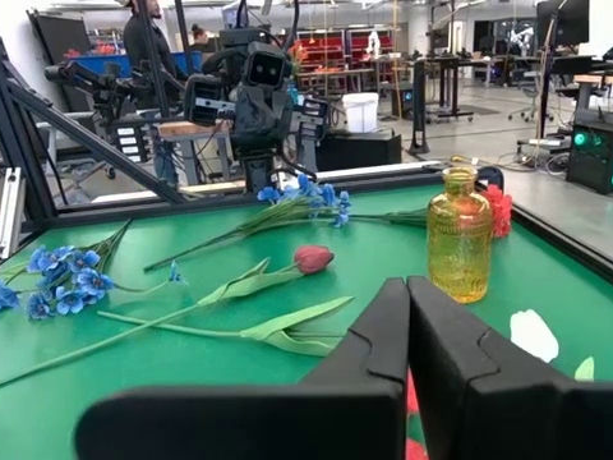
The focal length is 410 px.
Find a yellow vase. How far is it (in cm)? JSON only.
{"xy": [459, 212], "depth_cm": 38.7}
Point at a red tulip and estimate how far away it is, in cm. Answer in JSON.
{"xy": [312, 256], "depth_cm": 47.9}
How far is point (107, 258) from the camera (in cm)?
55.9
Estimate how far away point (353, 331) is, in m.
0.074
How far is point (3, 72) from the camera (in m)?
0.598
